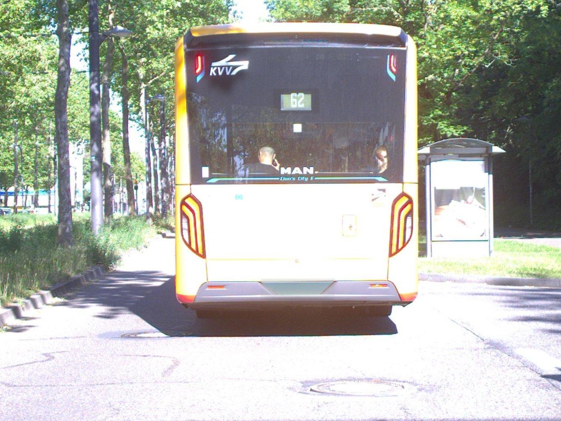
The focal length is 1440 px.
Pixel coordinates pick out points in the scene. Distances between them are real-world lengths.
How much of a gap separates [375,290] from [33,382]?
395 cm

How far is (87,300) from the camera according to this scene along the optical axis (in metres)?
21.3

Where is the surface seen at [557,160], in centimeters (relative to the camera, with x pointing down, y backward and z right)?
(-185, -5328, 1028)

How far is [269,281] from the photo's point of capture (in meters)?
14.4

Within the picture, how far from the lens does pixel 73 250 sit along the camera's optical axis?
1154 inches

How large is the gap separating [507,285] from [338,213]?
9.81 meters

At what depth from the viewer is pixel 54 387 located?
11575mm

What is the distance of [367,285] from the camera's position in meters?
14.4

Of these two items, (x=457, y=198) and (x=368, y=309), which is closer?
(x=368, y=309)

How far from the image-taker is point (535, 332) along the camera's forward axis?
15602 mm

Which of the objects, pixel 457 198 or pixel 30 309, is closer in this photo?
pixel 30 309

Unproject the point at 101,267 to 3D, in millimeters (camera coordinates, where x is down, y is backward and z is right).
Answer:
(1095, -27609, -3426)

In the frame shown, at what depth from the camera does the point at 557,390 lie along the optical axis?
11.2 meters

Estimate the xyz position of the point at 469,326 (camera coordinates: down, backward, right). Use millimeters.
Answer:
(1320, -16459, 2169)

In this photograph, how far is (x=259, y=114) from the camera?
14353 millimetres

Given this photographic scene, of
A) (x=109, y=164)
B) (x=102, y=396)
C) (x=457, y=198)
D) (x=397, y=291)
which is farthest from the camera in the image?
(x=109, y=164)

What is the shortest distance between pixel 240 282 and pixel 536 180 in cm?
5073

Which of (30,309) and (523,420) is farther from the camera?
(30,309)

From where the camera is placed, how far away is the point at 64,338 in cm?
1556

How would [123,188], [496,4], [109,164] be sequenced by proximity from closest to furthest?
[496,4] < [109,164] < [123,188]

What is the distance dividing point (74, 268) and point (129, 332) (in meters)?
8.10

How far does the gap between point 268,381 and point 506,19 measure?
31280 millimetres

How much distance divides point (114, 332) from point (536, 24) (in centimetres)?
2912
